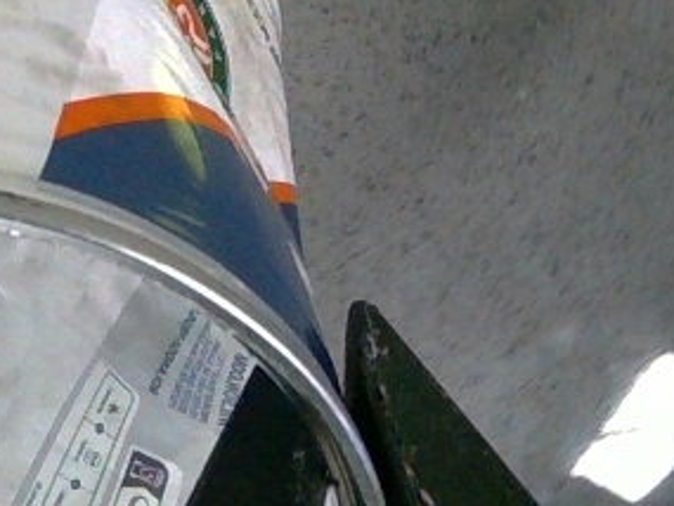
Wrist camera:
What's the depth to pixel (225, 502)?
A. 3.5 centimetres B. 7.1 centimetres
B.
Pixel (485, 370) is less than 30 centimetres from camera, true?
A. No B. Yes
A.
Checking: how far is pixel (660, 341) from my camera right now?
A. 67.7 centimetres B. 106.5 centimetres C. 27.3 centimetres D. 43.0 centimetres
D.
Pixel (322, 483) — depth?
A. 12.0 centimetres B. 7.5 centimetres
B.
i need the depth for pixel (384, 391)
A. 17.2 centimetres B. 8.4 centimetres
B.
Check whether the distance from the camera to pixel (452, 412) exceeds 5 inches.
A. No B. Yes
A.
